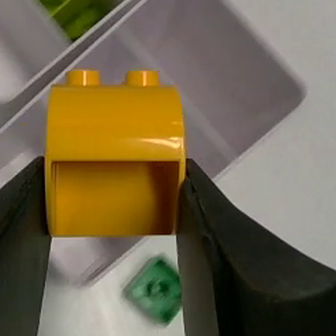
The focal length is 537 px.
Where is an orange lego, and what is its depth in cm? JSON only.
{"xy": [114, 159], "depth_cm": 12.4}
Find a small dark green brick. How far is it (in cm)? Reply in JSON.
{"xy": [155, 287], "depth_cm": 34.6}
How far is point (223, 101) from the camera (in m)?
0.33
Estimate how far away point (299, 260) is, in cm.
8.1
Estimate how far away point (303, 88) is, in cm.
27.0
